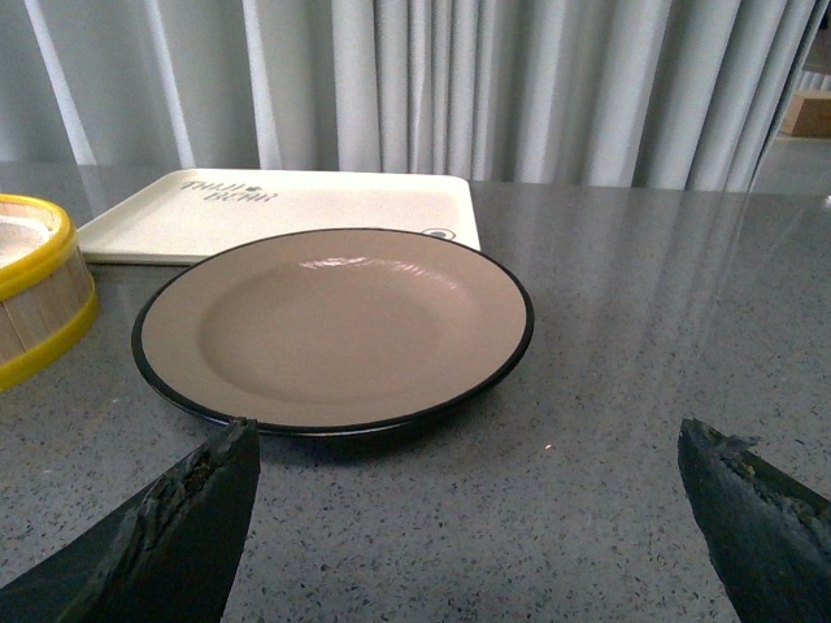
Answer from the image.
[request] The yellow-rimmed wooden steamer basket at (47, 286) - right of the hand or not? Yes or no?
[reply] no
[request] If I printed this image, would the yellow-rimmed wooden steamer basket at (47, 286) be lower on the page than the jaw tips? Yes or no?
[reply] no
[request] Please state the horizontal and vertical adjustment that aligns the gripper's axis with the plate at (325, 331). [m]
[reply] left: 0.069 m; down: 0.111 m
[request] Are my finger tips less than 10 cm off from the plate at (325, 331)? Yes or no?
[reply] no
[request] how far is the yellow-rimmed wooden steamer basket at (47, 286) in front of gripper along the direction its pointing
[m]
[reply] 0.215 m
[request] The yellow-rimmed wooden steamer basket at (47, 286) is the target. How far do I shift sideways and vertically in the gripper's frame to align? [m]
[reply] left: 0.243 m; down: 0.076 m
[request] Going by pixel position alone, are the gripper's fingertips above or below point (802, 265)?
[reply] below
